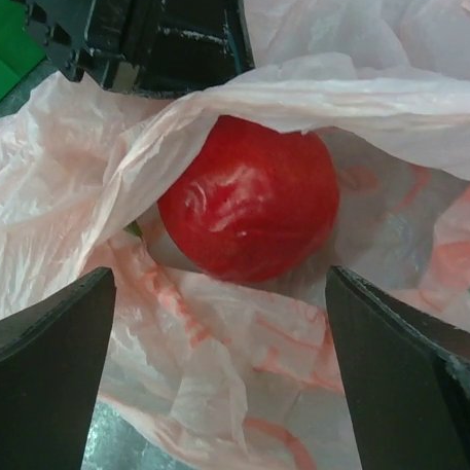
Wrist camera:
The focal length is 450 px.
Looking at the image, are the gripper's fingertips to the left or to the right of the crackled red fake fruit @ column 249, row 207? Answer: left
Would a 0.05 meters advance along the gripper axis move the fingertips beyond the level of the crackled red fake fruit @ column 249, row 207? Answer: yes
